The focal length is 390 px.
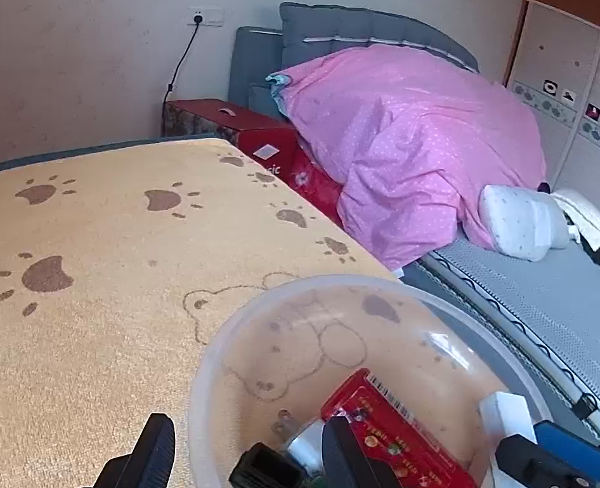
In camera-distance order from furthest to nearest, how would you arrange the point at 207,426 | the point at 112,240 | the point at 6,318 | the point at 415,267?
the point at 415,267 > the point at 112,240 > the point at 6,318 > the point at 207,426

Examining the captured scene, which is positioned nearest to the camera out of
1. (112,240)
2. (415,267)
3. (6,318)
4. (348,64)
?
(6,318)

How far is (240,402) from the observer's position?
0.20 meters

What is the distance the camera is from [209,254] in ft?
0.99

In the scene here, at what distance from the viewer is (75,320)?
0.21 m

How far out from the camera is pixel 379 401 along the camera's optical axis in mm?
164

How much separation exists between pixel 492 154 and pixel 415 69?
0.46 metres

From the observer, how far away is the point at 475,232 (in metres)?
1.18

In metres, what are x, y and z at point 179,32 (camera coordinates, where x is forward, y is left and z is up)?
(1.430, 0.461, 0.919)

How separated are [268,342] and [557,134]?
3742mm

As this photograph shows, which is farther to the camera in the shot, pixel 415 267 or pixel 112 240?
pixel 415 267

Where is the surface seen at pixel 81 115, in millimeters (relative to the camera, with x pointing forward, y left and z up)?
(1339, 837, 558)

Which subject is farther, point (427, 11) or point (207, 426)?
point (427, 11)

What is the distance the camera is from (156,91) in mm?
1498

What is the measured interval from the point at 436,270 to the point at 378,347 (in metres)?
0.94

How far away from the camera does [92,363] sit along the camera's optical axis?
189 mm

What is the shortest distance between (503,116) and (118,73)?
1650 mm

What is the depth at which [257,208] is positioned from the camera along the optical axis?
38.2cm

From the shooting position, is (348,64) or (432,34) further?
(432,34)

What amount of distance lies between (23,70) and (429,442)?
5.296 feet

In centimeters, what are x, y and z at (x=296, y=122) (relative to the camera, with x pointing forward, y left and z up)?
(146.9, 0.3, 47.4)

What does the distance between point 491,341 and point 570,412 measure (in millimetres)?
889

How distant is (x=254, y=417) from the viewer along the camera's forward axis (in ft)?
0.62
